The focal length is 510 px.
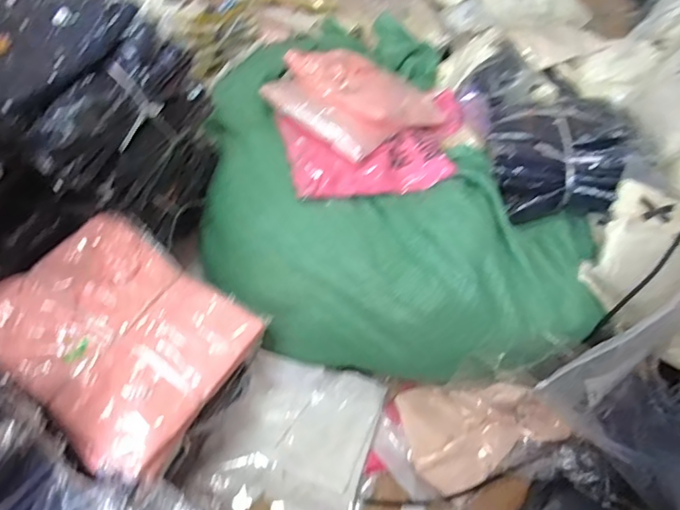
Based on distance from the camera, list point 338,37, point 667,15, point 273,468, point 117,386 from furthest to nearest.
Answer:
point 667,15
point 338,37
point 273,468
point 117,386

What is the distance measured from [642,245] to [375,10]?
2.761ft

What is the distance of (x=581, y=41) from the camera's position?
110.5 centimetres

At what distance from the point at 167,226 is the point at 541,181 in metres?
0.595

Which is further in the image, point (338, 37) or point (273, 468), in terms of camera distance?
point (338, 37)

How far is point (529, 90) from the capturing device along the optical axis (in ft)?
3.457

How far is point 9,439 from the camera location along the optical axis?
0.421 meters

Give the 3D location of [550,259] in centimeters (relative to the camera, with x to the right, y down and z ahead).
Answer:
(31.2, 0.6, 79.1)

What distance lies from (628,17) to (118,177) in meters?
1.893

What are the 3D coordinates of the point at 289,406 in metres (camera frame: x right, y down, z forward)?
(-0.077, 0.224, 0.759)

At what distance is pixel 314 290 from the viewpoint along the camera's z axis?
726 millimetres

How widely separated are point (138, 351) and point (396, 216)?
1.349ft

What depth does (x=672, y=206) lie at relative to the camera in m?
0.765

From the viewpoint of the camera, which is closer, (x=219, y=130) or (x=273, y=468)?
(x=273, y=468)

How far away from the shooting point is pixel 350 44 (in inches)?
47.49

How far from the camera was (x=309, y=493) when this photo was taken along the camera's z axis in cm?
71.5

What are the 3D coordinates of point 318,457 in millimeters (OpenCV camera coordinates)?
(-33, 290, 741)

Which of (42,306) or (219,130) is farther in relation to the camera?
(219,130)

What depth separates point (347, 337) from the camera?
28.86 inches

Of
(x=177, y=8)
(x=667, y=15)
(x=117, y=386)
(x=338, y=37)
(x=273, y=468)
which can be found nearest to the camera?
(x=117, y=386)

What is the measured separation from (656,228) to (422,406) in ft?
1.361

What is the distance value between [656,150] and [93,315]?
863 mm

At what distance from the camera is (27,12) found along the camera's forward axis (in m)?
0.578
